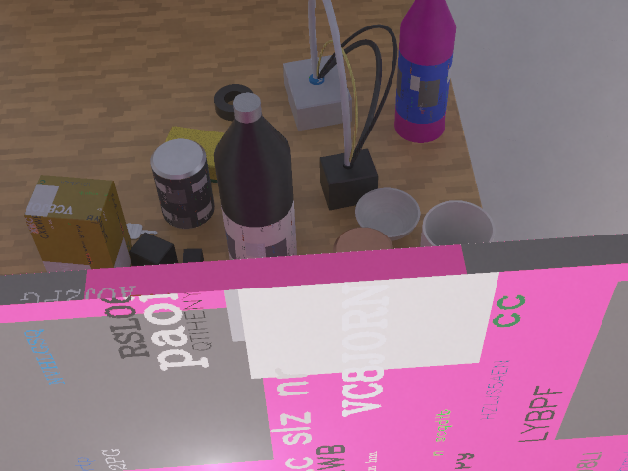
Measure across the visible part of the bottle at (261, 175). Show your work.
Real size ≈ 8.4 cm
Edges: (217, 178), (291, 173)
Size in pixels = √((291 − 217)² + (178 − 173)²) = 74 px
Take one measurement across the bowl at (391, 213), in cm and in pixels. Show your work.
Real size ≈ 8.5 cm
Edges: (360, 198), (415, 225)
Size in pixels = √((415 − 360)² + (225 − 198)²) = 61 px
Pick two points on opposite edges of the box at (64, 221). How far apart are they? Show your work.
Real size ≈ 12.0 cm
Edges: (27, 224), (124, 218)
Size in pixels = √((124 − 27)² + (224 − 218)²) = 97 px
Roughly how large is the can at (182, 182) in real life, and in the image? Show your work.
Real size ≈ 12.5 cm
Edges: (174, 139), (192, 228)
Size in pixels = √((192 − 174)² + (228 − 139)²) = 91 px
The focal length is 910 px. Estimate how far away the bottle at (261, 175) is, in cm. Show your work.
Distance from the camera = focal length × real size / size in pixels = 910 × 8.4 / 74 = 103.3 cm
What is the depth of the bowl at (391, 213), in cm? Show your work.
Distance from the camera = focal length × real size / size in pixels = 910 × 8.5 / 61 = 126.8 cm
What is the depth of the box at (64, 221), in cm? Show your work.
Distance from the camera = focal length × real size / size in pixels = 910 × 12.0 / 97 = 112.6 cm
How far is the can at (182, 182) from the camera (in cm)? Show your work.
Distance from the camera = focal length × real size / size in pixels = 910 × 12.5 / 91 = 125.0 cm
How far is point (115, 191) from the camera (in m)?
1.12
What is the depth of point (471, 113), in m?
2.60
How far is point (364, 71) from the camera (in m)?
1.47
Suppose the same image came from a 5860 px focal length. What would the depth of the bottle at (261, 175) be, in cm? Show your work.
Distance from the camera = focal length × real size / size in pixels = 5860 × 8.4 / 74 = 665.2 cm
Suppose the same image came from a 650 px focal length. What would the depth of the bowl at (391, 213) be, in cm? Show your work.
Distance from the camera = focal length × real size / size in pixels = 650 × 8.5 / 61 = 90.6 cm
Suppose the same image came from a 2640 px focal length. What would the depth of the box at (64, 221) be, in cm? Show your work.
Distance from the camera = focal length × real size / size in pixels = 2640 × 12.0 / 97 = 326.6 cm
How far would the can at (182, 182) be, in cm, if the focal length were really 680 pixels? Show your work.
Distance from the camera = focal length × real size / size in pixels = 680 × 12.5 / 91 = 93.4 cm
